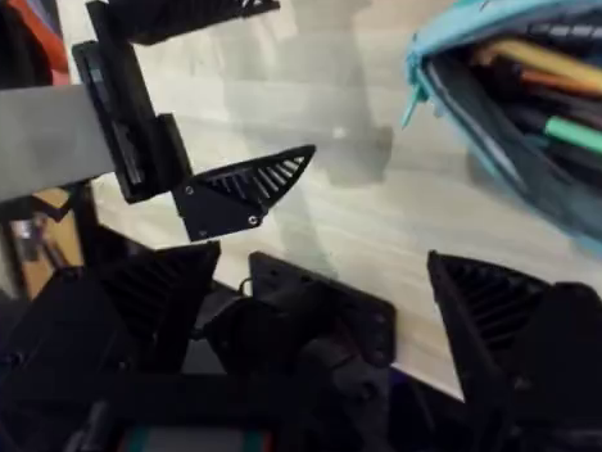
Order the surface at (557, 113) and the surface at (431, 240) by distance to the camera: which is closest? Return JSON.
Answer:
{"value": "surface at (557, 113)"}
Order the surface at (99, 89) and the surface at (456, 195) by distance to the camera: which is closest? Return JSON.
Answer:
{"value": "surface at (99, 89)"}
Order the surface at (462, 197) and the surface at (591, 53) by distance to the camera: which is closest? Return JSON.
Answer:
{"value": "surface at (591, 53)"}
